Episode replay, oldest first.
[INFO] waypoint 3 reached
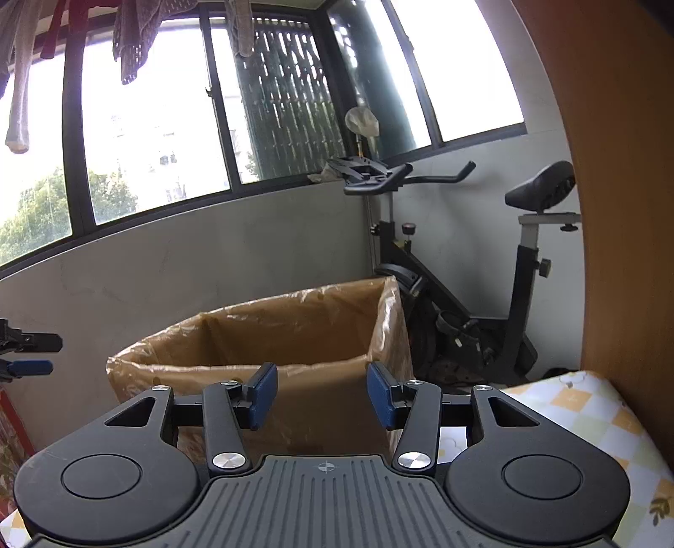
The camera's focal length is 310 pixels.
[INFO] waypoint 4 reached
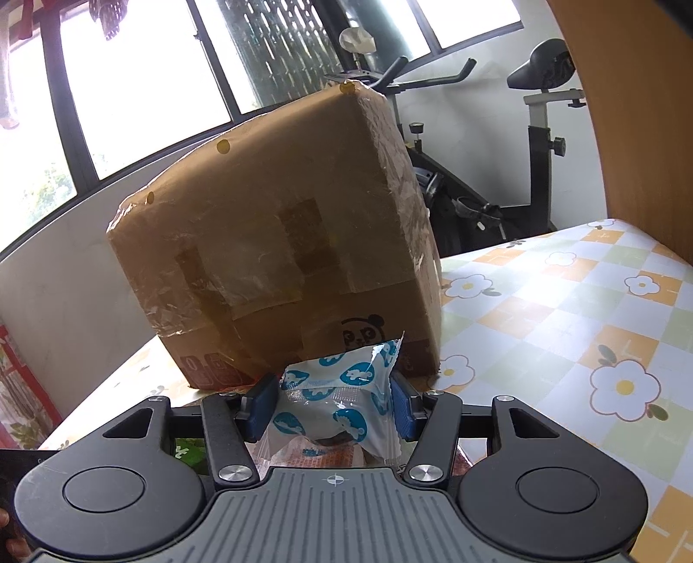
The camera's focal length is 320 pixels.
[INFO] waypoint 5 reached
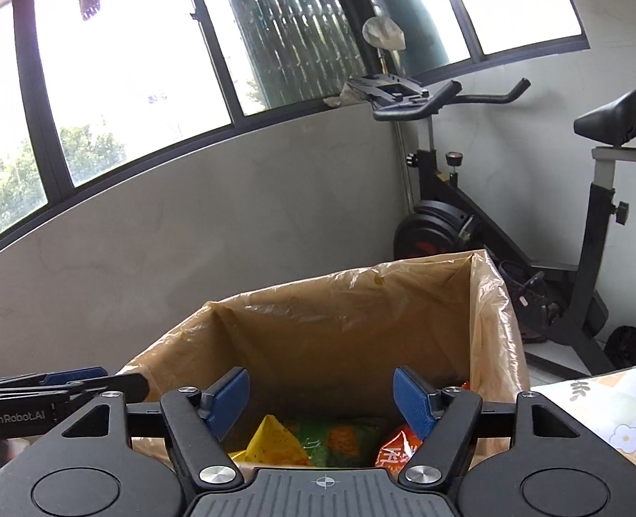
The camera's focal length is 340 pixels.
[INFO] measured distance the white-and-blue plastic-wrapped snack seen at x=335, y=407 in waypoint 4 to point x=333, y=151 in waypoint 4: 14.8 centimetres
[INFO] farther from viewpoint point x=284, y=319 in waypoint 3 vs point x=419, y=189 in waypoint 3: Point x=419, y=189 in waypoint 3
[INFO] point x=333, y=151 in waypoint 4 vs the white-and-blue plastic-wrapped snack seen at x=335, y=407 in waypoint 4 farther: Point x=333, y=151 in waypoint 4
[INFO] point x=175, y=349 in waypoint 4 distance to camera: 33.2 centimetres
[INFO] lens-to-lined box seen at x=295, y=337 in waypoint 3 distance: 41.9 centimetres
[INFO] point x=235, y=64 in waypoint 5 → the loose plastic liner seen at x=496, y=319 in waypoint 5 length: 153.1 centimetres
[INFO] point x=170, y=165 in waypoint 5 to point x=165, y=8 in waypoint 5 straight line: 78.6 centimetres
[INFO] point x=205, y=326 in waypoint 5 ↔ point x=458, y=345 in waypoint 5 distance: 25.6 centimetres
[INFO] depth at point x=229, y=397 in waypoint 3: 8.6 centimetres
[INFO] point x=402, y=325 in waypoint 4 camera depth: 23.5 centimetres
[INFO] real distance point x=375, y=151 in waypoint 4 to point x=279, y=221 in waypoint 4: 8.0 centimetres
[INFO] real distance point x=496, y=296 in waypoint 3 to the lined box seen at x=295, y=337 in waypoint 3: 106.8 centimetres
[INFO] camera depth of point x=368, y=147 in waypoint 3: 167.3 centimetres
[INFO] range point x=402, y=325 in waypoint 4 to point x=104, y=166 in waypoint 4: 149.2 centimetres
